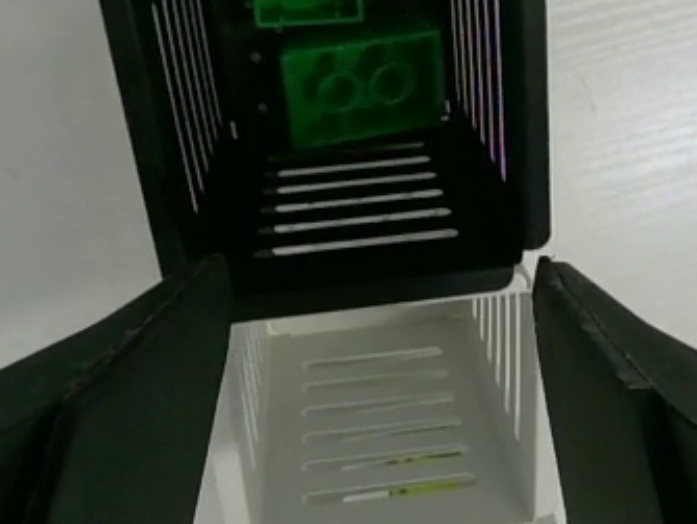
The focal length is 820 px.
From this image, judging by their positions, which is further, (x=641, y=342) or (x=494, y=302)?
(x=494, y=302)

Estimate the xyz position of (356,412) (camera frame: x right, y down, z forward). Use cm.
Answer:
(0.3, 4.9, 27.4)

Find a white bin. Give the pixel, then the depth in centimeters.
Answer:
(377, 427), 26.6 centimeters

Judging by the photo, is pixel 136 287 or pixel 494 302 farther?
pixel 136 287

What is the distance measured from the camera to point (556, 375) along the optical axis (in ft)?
0.424

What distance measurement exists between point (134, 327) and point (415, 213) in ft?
0.354

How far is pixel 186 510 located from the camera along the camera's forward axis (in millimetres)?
129

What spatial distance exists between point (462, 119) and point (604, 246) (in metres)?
0.104

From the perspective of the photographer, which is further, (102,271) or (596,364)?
(102,271)

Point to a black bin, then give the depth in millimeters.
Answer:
[161, 92], 169 millimeters

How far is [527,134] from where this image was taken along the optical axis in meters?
0.171

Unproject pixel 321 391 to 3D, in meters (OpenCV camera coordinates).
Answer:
(-0.009, 0.044, 0.285)

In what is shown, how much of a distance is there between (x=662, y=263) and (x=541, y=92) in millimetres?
167

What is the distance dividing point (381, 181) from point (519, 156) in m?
0.058

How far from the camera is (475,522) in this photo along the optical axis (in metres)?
0.227

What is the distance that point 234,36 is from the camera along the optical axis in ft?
0.846

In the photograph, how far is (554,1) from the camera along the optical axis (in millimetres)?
259

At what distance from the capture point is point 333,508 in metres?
0.237

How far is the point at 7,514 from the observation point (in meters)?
0.076
